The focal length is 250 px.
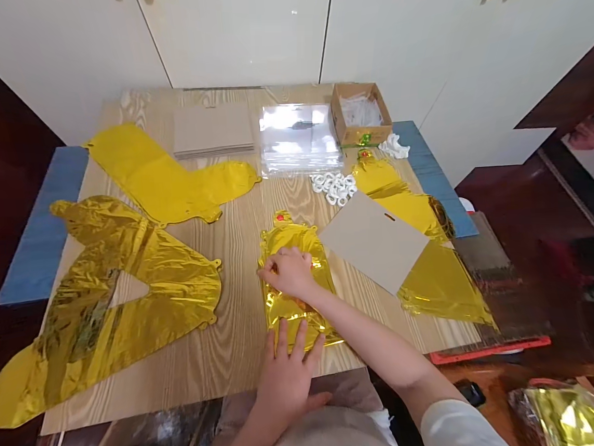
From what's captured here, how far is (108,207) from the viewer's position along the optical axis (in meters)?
0.544

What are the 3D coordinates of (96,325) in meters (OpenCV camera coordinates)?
(-0.344, 0.175, 0.432)

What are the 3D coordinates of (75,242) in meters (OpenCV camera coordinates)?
(-0.443, 0.039, 0.502)

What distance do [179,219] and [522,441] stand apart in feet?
3.394

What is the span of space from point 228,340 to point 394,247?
412 millimetres

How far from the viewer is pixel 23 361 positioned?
404 mm

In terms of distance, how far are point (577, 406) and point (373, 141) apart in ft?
2.922

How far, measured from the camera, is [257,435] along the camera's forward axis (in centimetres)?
33.8

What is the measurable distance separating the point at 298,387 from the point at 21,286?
22.90 inches

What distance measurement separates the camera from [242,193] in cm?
58.9

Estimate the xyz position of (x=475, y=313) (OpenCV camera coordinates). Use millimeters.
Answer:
(348, 176, 490)

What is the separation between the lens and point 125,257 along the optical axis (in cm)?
49.6

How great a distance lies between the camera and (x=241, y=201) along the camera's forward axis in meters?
0.580

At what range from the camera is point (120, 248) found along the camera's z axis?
503 mm

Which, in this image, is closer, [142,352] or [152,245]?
[142,352]

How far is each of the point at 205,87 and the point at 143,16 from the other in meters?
0.204

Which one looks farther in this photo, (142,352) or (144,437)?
(144,437)

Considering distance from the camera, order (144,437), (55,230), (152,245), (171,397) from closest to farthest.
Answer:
1. (171,397)
2. (152,245)
3. (55,230)
4. (144,437)

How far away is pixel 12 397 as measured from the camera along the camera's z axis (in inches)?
15.11

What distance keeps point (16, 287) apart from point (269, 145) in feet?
2.001

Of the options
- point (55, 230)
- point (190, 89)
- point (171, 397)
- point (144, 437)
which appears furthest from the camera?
point (144, 437)

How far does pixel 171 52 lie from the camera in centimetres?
68.0

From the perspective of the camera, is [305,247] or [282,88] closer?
[305,247]
